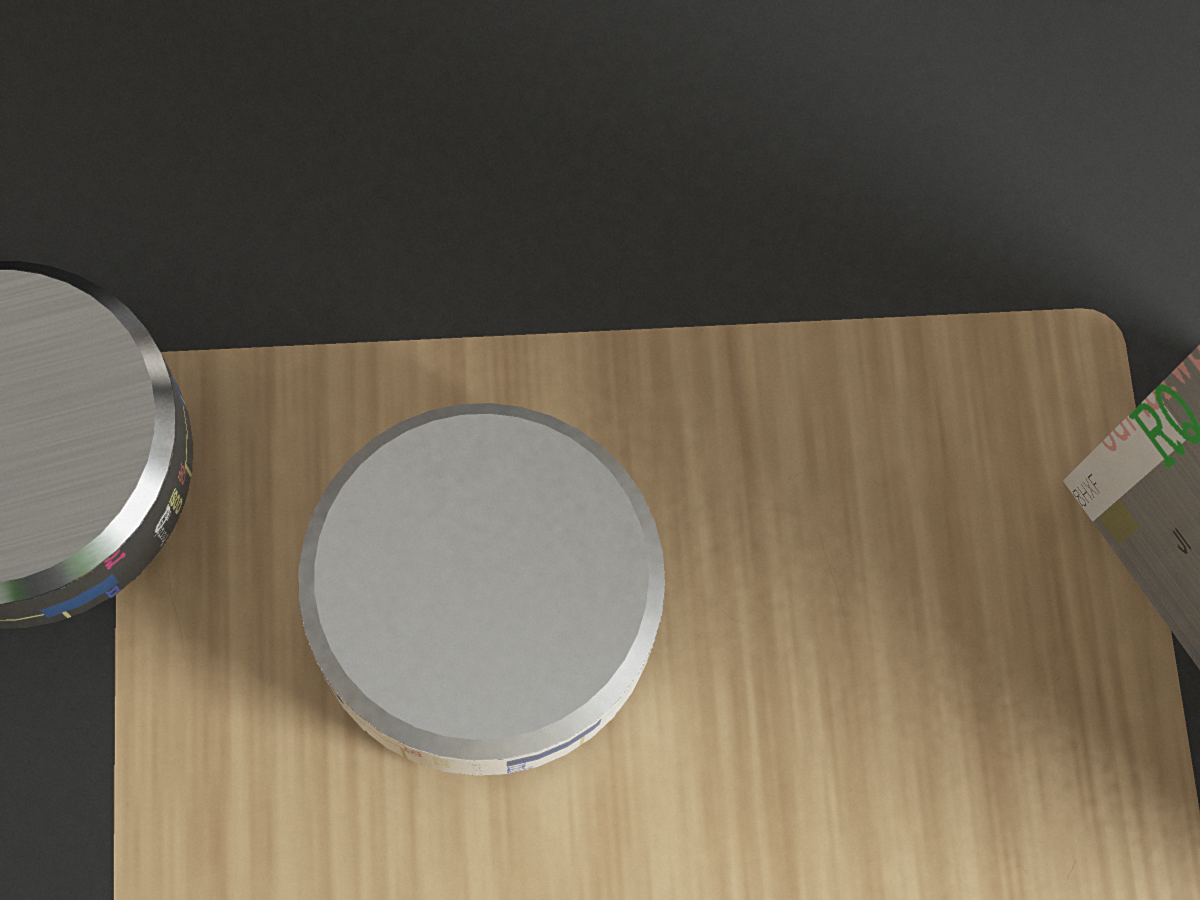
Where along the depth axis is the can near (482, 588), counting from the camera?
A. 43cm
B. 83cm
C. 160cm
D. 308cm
A
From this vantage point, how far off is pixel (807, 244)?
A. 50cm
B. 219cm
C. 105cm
A
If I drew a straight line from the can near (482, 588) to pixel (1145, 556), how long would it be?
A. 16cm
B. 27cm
A
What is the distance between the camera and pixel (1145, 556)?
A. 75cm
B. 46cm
B
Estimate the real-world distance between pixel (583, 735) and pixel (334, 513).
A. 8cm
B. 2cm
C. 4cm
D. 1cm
A
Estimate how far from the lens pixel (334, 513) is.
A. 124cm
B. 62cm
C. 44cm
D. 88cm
C
